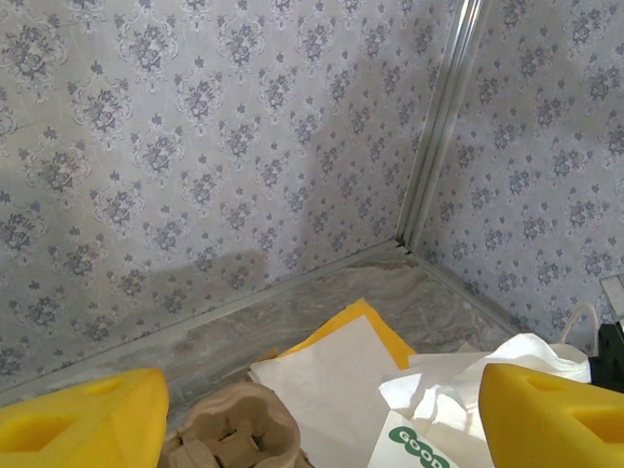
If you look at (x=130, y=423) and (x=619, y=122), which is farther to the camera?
(x=619, y=122)

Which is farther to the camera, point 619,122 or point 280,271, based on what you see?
point 280,271

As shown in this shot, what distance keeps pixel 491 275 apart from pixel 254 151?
54.7 centimetres

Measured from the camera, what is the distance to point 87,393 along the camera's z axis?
0.08m

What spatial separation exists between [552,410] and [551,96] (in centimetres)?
73.9

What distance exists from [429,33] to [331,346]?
1.789ft

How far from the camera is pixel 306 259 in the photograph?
84.1 centimetres

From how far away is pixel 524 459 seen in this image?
0.244 ft

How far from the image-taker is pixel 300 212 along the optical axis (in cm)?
76.0

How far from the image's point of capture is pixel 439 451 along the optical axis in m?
0.30

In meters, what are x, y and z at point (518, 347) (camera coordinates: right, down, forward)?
(0.119, 0.065, 0.242)

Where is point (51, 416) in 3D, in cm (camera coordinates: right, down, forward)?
(-4.4, 3.1, 7.1)

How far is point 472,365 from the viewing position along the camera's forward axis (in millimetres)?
280

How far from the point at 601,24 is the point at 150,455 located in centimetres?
75.5

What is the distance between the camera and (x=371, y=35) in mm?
644

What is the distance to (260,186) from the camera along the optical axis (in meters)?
0.67

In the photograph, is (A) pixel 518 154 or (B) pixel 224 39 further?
(A) pixel 518 154

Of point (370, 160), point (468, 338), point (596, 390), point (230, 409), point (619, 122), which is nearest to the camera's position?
point (596, 390)

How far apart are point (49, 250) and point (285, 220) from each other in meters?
0.36

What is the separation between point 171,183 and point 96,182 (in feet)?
0.31

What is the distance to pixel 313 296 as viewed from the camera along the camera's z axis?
0.79 meters

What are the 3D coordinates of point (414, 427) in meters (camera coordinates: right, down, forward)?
(0.076, 0.143, 0.311)

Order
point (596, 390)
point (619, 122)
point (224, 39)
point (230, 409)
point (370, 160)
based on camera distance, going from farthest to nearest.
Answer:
point (370, 160), point (619, 122), point (224, 39), point (230, 409), point (596, 390)
